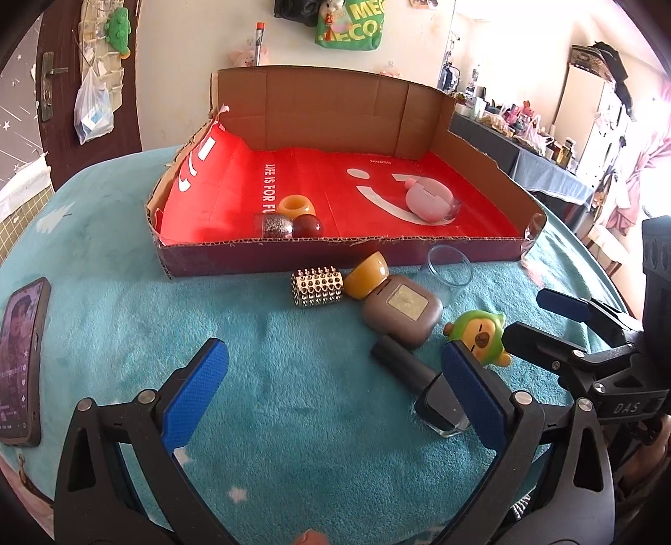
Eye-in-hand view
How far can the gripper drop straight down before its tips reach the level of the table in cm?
The tips are 2.6 centimeters up.
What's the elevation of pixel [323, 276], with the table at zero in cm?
It's 2.1 centimeters up.
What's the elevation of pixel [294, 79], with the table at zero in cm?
Its height is 11.5 centimeters.
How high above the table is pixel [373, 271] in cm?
Its height is 2.6 centimeters.
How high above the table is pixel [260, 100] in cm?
Its height is 8.2 centimeters.
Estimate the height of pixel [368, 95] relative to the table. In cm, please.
It's 10.1 centimeters up.
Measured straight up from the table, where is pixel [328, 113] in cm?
It's 6.4 centimeters up.
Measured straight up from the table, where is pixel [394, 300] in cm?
Its height is 1.6 centimeters.
